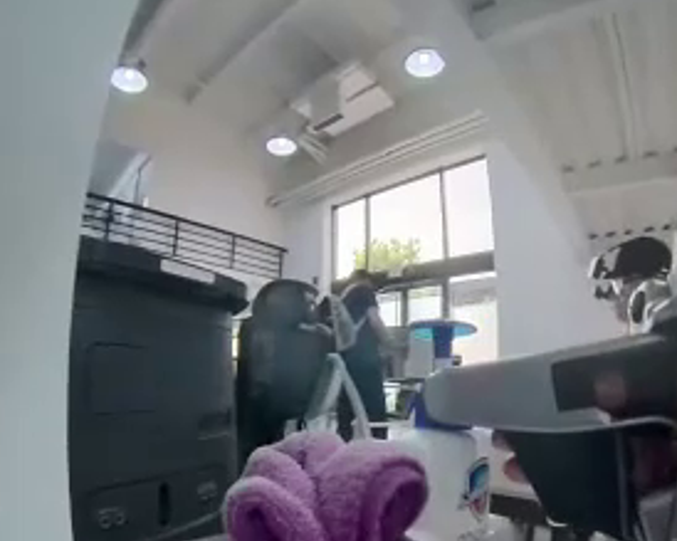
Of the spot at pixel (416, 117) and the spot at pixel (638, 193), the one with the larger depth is the spot at pixel (416, 117).
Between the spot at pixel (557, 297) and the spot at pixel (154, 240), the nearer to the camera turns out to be the spot at pixel (557, 297).
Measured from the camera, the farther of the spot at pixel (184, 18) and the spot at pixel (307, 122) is the spot at pixel (307, 122).
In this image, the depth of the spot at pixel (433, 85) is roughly 541 centimetres.
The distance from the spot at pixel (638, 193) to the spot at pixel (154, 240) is 627 centimetres.
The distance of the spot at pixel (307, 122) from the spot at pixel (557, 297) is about 458 centimetres.
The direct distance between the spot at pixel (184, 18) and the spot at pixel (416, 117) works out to 357 centimetres.
